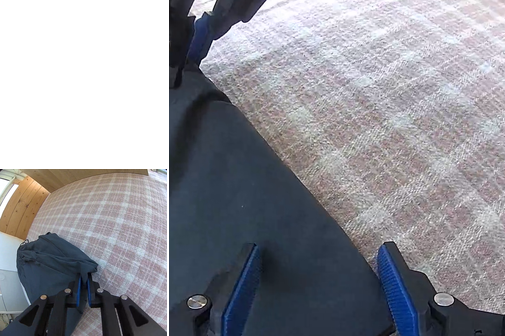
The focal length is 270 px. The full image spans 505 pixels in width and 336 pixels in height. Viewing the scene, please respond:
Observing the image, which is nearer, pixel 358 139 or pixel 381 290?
pixel 381 290

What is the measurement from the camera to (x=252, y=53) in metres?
0.207

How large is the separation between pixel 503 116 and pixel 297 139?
144 millimetres

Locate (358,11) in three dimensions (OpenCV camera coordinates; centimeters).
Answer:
(2.2, -14.9, 22.3)

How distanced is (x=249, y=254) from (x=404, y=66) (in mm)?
163

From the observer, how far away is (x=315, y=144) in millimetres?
161

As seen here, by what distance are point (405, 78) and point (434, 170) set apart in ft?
0.239

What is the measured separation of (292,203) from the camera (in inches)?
5.43

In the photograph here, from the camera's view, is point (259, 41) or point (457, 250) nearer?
point (457, 250)

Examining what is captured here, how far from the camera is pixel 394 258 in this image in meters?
0.103

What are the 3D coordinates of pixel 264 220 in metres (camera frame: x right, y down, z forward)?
(-0.038, 0.028, 0.136)

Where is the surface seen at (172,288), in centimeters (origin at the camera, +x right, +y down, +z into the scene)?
(-9.4, 6.9, 12.1)

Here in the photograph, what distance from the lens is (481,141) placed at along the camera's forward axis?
0.154 m

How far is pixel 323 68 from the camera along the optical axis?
0.623ft

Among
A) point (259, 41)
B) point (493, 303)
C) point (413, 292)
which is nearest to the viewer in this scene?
point (413, 292)

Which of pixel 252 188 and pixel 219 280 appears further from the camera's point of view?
pixel 252 188

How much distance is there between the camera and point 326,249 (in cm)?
12.6

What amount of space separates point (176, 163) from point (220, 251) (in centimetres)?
7.0

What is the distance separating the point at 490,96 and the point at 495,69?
0.034 meters

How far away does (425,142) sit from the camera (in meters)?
0.156

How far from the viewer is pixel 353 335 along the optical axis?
10.6 cm

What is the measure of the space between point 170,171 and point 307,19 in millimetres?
179

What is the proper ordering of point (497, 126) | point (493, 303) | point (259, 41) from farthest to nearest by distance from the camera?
point (259, 41) > point (497, 126) > point (493, 303)
